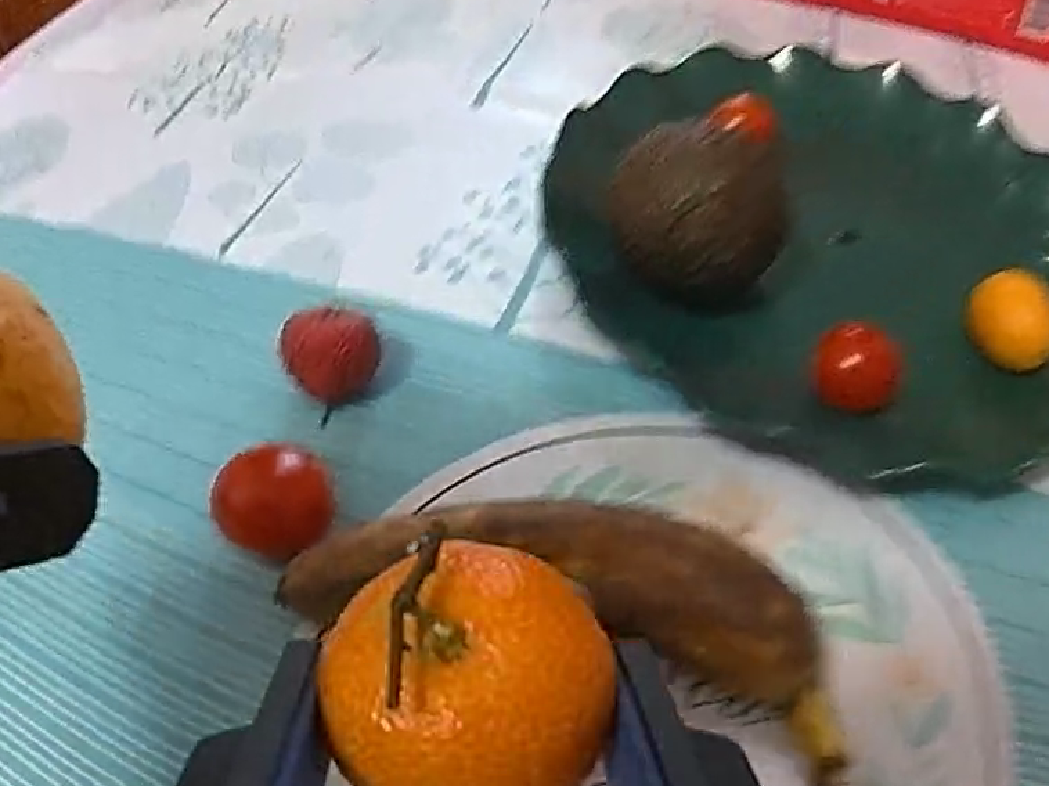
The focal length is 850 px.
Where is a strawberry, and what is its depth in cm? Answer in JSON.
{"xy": [327, 349], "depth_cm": 26.7}
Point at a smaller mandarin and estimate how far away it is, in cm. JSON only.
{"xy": [469, 687], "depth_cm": 9.8}
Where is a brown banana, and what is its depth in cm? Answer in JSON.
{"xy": [601, 562], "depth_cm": 20.6}
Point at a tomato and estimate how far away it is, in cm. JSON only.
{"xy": [270, 498], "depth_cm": 23.7}
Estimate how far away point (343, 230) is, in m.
0.34
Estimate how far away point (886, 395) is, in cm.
24.5
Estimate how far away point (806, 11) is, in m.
0.44
